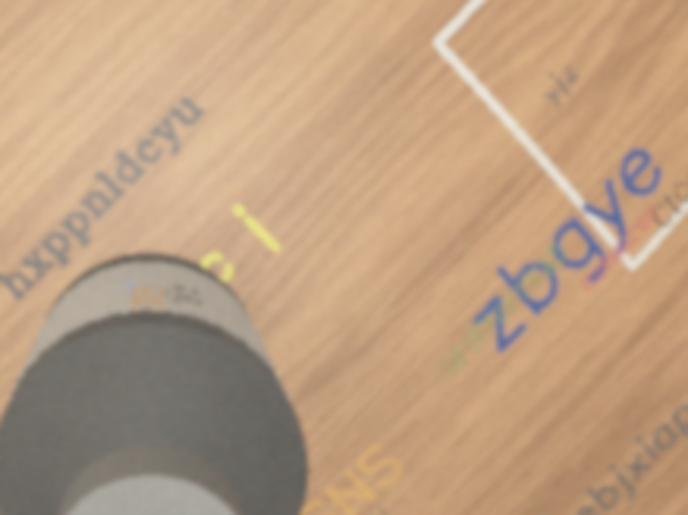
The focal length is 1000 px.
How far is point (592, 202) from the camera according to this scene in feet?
0.895

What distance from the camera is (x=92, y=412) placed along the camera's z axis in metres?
0.157

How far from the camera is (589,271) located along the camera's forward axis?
276 mm

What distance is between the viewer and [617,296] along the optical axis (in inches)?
10.97

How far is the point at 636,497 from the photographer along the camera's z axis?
0.955 ft

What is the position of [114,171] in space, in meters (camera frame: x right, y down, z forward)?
(-0.058, -0.022, 0.246)

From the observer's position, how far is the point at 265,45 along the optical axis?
0.248 m

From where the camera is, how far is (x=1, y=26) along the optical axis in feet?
0.769

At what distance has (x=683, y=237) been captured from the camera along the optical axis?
28.0 centimetres
